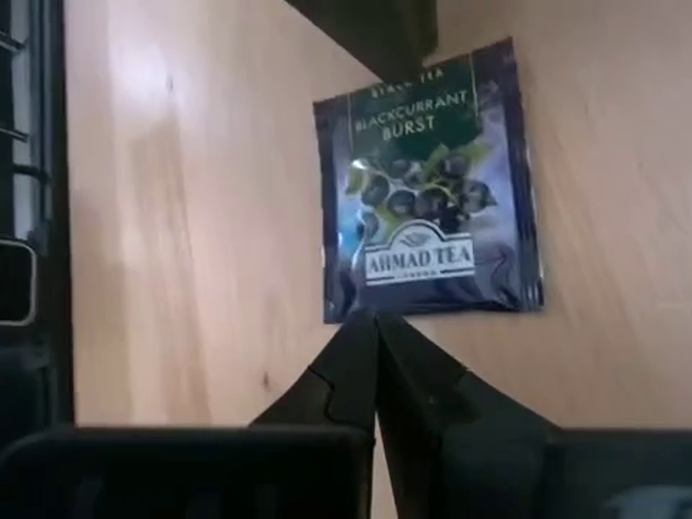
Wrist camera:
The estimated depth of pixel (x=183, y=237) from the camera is 19 cm.
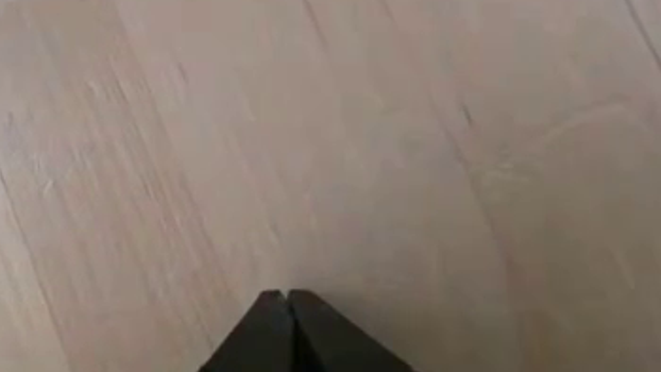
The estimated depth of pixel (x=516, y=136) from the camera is 10 cm.
